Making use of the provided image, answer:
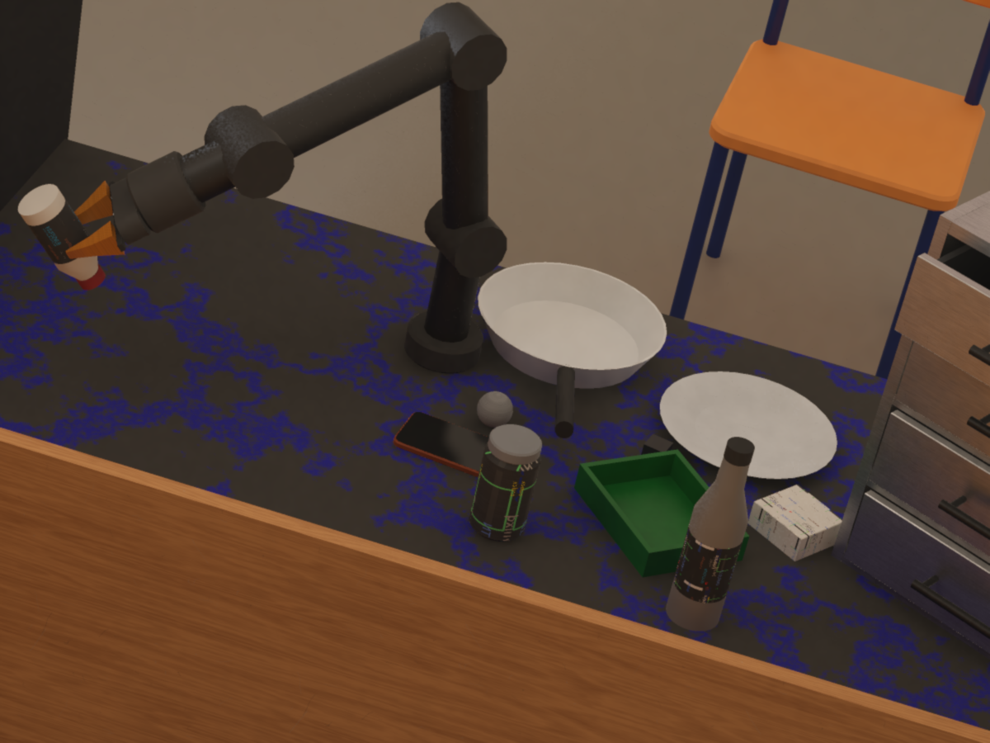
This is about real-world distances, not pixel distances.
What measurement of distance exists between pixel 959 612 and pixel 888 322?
212.9cm

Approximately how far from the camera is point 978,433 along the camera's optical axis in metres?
2.83

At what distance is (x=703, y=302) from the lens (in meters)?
4.90

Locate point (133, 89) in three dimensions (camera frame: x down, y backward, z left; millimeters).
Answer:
(-554, -5175, 711)

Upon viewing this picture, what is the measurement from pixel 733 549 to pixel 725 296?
7.040 feet

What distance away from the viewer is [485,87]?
9.838ft

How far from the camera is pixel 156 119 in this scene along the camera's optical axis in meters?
5.09

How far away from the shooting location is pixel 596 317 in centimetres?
336.7

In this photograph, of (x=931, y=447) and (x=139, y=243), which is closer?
(x=931, y=447)

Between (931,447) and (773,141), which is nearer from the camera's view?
(931,447)

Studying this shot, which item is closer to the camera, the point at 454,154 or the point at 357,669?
the point at 357,669

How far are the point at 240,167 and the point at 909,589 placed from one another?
88.5 cm

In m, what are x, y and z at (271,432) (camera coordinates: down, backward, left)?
(0.070, -3.037, 0.258)

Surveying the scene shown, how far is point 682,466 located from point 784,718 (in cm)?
64.6

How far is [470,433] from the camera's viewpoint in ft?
10.15

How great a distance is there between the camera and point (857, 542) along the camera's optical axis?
299.0cm

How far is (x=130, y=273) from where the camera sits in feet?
10.70
